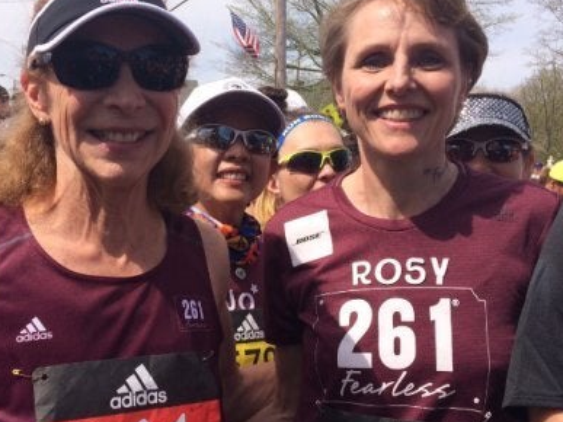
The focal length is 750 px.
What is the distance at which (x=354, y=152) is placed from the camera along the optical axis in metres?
4.24

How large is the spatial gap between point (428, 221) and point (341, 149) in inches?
64.4

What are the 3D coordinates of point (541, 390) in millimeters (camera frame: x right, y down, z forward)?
(514, 356, 1520)

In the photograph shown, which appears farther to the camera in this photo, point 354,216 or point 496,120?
point 496,120

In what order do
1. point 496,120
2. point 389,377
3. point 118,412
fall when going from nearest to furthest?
point 118,412, point 389,377, point 496,120

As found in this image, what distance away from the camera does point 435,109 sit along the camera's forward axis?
223cm

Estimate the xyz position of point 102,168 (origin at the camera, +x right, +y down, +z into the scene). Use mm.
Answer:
(-455, -109, 1884)

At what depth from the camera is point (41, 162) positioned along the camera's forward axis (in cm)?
204

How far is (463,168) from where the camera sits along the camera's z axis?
7.91ft

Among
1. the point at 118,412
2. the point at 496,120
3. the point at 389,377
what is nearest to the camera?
the point at 118,412

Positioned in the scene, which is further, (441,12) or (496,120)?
(496,120)

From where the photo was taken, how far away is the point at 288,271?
2.39 metres

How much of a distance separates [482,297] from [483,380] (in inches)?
8.8

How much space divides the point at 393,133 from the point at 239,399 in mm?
1027

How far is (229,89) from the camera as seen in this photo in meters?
3.22

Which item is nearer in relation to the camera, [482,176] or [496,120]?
[482,176]

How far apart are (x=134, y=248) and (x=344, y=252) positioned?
63 centimetres

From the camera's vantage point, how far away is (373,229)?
2.26 meters

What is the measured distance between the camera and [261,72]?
27.3m

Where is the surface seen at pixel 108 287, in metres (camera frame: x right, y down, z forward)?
(-0.44, 0.19, 1.88)

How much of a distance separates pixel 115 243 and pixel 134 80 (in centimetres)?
44

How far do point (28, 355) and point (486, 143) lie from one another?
243 centimetres

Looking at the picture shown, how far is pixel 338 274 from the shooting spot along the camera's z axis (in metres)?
2.24
